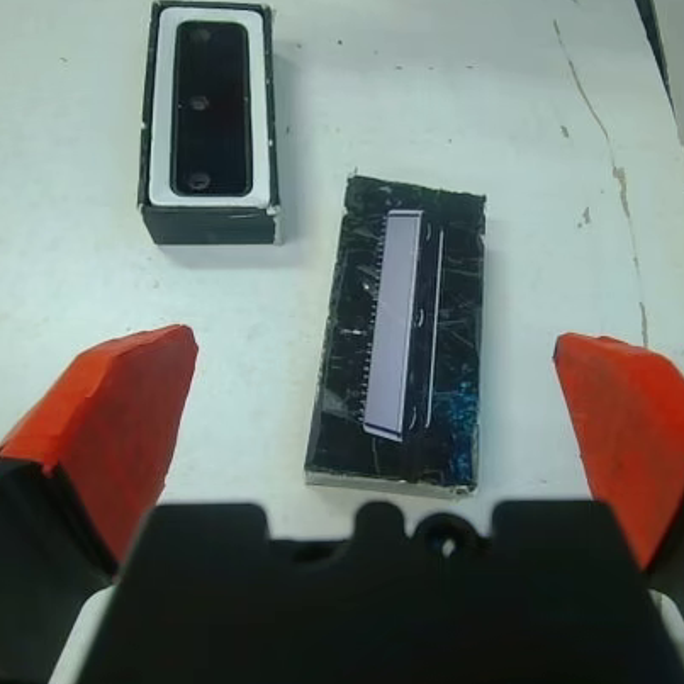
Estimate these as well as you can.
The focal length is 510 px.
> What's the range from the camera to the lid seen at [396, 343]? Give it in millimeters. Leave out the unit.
167
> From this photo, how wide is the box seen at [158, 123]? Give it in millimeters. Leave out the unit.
48
